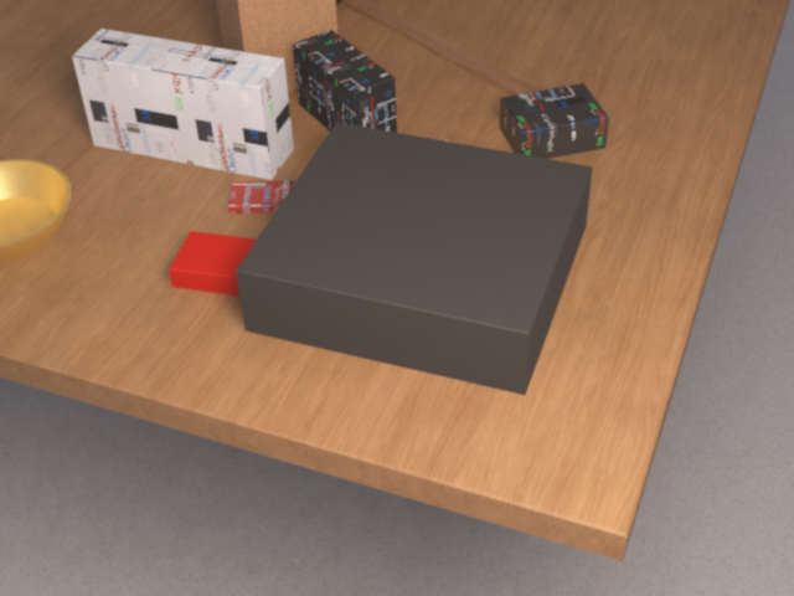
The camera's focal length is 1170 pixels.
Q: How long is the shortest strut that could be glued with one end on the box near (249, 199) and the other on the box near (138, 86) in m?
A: 0.011
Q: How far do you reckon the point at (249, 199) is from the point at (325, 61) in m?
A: 0.150
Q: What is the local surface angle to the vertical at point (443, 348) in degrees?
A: 0
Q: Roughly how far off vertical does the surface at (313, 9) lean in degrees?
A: 0
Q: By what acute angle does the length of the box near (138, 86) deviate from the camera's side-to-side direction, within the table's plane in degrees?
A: 20
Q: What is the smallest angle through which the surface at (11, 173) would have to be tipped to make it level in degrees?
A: 63
